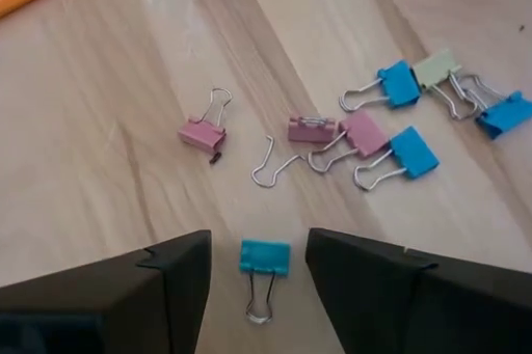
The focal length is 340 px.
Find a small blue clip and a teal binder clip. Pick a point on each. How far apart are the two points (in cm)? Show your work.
Small blue clip: at (504, 115), depth ≈ 10.4 cm
Teal binder clip: at (264, 254), depth ≈ 10.7 cm
Gap across the image ≈ 8.7 cm
Depth gap = 10.7 − 10.4 = 0.3 cm
Straight-line distance = √(gap across the image² + depth gap²) = √(8.7² + 0.3²) = 8.7 cm
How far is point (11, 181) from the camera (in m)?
0.13
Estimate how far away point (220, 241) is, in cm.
11.3
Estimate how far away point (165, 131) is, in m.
0.13
